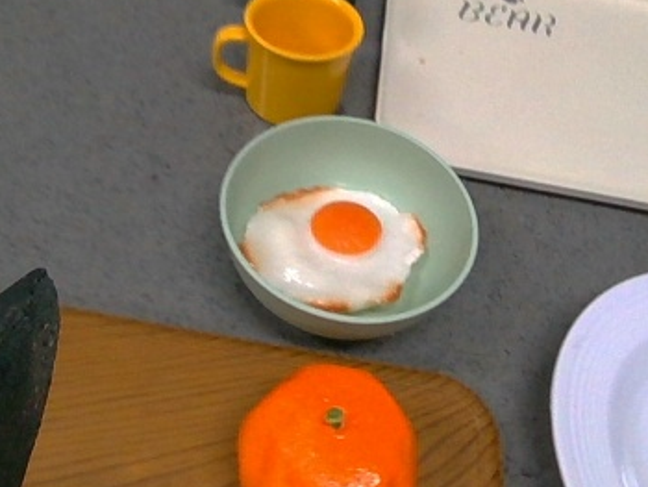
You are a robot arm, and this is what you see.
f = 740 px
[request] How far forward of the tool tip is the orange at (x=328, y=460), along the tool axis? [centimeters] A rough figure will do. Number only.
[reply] 11
